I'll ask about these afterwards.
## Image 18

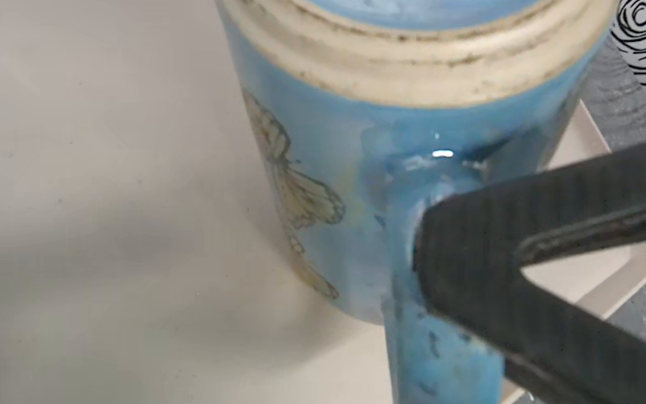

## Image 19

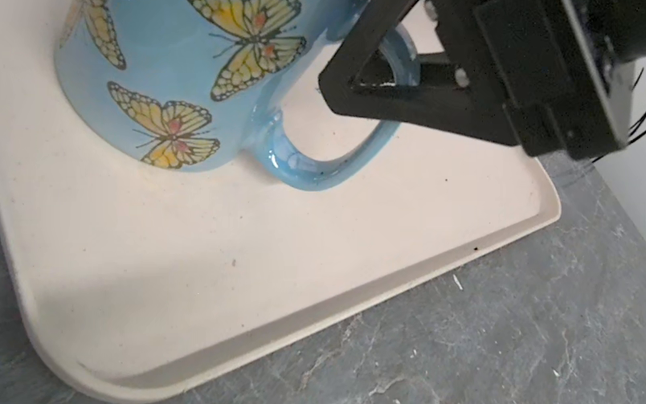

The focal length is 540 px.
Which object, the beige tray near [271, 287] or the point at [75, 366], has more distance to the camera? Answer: beige tray near [271, 287]
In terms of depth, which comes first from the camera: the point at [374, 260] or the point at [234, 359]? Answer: point at [234, 359]
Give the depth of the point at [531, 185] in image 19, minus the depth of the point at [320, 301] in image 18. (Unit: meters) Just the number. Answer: 0.226
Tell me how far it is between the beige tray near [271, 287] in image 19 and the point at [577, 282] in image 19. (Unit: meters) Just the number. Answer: 0.271
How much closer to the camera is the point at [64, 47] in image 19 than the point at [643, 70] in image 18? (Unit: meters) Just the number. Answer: 0.317
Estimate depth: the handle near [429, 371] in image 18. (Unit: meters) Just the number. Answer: 0.090
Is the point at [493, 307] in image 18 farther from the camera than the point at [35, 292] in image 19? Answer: no
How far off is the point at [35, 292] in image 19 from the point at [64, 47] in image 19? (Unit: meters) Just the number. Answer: 0.086
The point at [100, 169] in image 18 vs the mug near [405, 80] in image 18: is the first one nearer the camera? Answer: no
